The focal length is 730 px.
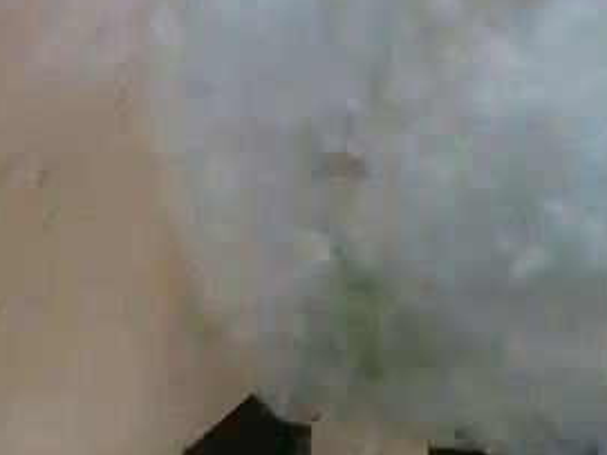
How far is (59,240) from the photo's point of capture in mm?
127

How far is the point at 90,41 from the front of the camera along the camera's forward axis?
144 millimetres

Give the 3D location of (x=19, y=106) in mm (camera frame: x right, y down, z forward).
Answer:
(-53, -23, 136)

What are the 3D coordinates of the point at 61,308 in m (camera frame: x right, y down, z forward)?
(-0.042, 0.014, 0.123)

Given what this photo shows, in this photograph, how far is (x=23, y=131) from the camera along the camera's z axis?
0.440ft

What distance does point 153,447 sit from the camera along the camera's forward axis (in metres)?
0.117

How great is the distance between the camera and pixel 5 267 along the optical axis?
0.405 ft

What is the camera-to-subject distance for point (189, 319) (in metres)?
0.126

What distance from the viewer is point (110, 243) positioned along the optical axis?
0.424ft

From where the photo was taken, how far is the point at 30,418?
0.114 m

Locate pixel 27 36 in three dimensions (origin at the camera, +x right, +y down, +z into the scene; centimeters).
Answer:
(-5.4, -3.7, 14.2)

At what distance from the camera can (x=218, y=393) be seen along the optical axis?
0.122 meters
